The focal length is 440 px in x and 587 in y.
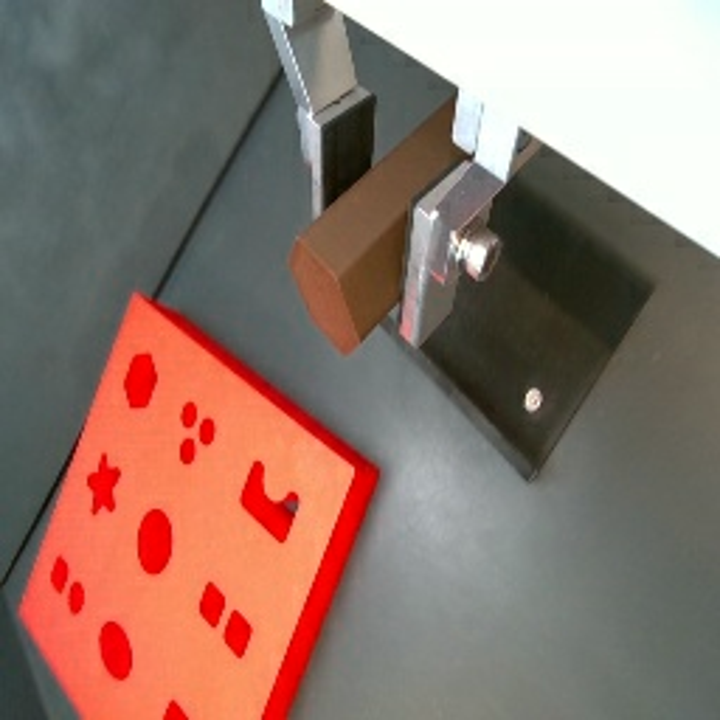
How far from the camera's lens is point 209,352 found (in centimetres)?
32.9

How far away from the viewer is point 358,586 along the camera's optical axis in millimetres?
313

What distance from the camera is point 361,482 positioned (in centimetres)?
28.9

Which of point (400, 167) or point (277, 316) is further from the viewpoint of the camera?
point (277, 316)

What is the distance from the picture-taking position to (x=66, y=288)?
0.397 m

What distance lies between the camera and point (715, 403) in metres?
0.247

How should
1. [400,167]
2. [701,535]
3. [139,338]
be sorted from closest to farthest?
[400,167] < [701,535] < [139,338]

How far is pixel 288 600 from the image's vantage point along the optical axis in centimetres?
27.8

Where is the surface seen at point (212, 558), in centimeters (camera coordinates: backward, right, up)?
(-30.4, -9.6, -10.1)

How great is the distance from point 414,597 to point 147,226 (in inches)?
13.00

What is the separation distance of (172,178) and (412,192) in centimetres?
32.9

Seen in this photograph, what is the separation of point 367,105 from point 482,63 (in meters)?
0.067

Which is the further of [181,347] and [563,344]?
[181,347]

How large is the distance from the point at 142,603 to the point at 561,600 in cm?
28.8

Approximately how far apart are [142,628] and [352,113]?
1.032 feet

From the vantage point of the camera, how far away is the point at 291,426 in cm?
29.4

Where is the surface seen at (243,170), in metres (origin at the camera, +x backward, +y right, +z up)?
(-0.403, -0.099, 0.133)

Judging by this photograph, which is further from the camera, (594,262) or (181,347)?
(181,347)

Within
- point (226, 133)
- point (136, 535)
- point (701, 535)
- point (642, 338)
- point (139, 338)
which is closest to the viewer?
point (701, 535)

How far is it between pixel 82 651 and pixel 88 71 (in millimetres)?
348

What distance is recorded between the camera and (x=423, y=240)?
115 millimetres

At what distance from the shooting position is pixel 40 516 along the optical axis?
0.450 meters

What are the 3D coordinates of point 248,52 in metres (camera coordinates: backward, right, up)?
(-0.383, -0.090, 0.205)
